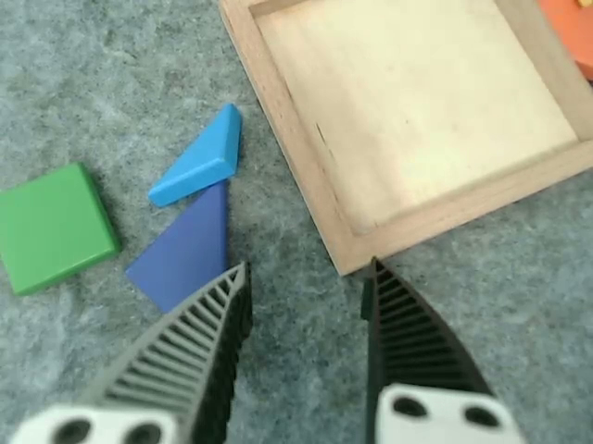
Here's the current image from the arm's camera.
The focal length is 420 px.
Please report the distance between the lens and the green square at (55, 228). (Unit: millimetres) ~145 mm
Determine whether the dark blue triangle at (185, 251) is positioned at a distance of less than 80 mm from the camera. No
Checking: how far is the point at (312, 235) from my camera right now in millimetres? ~164 mm
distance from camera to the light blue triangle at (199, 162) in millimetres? ~152 mm
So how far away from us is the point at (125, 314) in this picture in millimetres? ~150 mm
